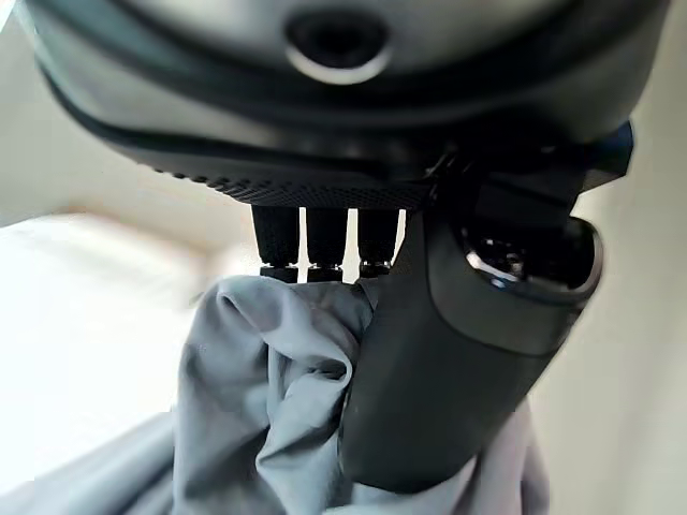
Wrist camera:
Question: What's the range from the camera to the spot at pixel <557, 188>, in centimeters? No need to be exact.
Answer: 6 cm

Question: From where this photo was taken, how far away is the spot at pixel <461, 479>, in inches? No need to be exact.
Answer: 4 in

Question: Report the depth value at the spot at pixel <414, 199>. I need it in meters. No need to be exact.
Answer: 0.08 m

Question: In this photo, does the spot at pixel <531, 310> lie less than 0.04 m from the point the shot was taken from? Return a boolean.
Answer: False

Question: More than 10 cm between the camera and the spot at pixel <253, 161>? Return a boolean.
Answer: False

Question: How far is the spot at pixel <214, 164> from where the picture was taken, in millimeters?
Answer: 64 mm

